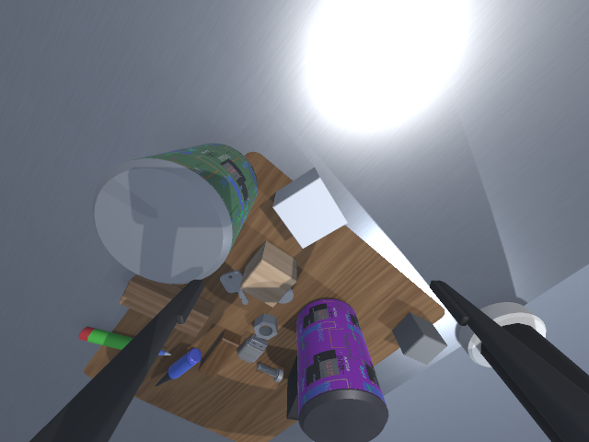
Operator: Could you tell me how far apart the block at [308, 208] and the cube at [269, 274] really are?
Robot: I'd say 7.6 cm.
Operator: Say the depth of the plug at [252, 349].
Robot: Roughly 29.5 cm from the viewpoint.
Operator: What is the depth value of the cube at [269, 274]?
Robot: Roughly 21.9 cm.
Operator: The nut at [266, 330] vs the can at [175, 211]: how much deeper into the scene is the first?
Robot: Roughly 17.1 cm.
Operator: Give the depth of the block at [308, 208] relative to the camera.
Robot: I'd say 18.7 cm.
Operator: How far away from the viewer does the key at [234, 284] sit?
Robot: The key at [234, 284] sits about 26.7 cm away.
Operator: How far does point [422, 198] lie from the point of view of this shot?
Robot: Approximately 23.4 cm.
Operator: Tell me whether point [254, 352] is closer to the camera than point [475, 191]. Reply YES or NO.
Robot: NO
